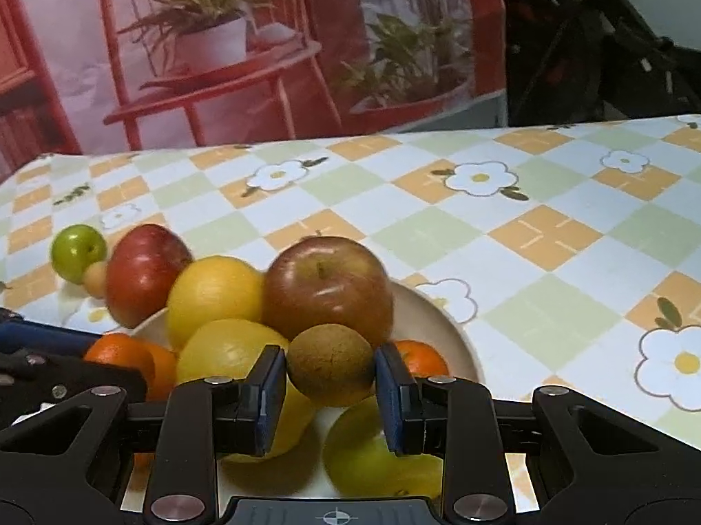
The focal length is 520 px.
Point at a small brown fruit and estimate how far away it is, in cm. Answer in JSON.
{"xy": [330, 363], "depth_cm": 13.2}
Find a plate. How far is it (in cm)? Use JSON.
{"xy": [451, 327], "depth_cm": 22.6}
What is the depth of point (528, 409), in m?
0.087
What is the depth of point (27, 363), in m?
0.145
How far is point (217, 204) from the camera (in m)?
0.434
